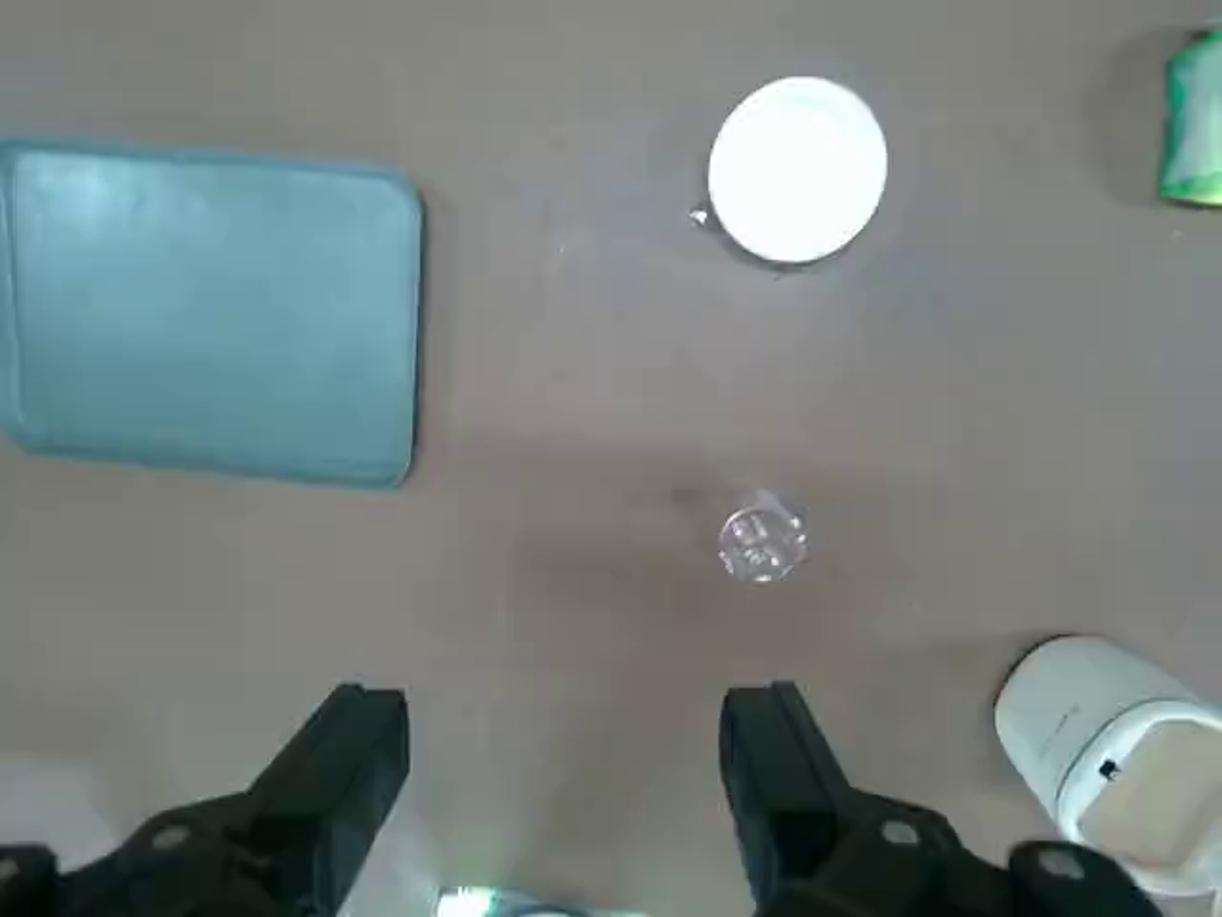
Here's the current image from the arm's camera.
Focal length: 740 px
**For a 0.028 m opening, is the measuring cup narrow enough?**
No

**Now find how far the tabletop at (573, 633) is from the white bowl at (799, 169).**
Around 0.408 m.

